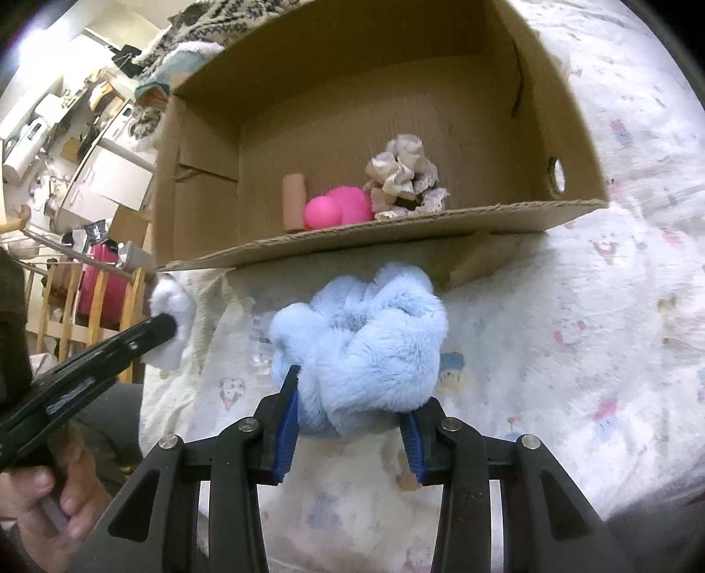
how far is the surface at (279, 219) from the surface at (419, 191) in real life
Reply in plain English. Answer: Looks like 130 millimetres.
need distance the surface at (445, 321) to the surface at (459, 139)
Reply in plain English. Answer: Just about 156 millimetres.
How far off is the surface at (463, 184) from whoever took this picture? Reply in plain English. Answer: The camera is 169 millimetres from the surface at (463, 184).
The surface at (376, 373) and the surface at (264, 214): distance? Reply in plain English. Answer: I'd say 210 millimetres.
